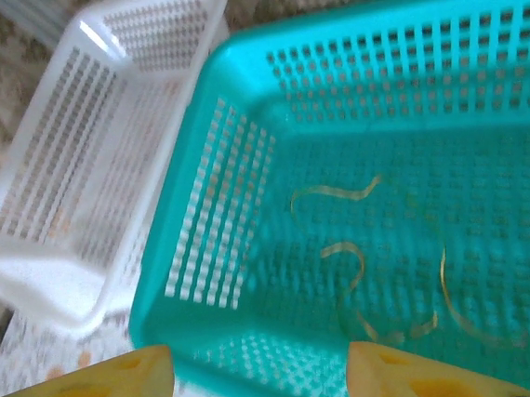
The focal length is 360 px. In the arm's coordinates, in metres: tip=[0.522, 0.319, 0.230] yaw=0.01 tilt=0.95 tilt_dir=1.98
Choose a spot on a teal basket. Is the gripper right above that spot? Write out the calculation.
Teal basket: at (234, 139)
Going straight down, the gripper lands at: (396, 369)
Gap right in the image ≈ -0.093 m
Gap up in the image ≈ 0.189 m
Image right, in the arm's axes = (cos(yaw), sin(yaw)) = (cos(0.01), sin(0.01)) = (1.000, 0.010)
Image up, in the arm's axes = (-sin(yaw), cos(yaw)) = (-0.010, 1.000)
Move = gap right × image right + gap up × image up = -0.093 × (1.000, 0.010) + 0.189 × (-0.010, 1.000) = (-0.095, 0.188) m
Target = tip + move = (0.522, 0.319) + (-0.095, 0.188) = (0.427, 0.507) m
Distance to move = √((-0.095)² + 0.188²) = 0.211 m
Lined up (within 0.02 m)? 0.211 ≥ 0.02, so no
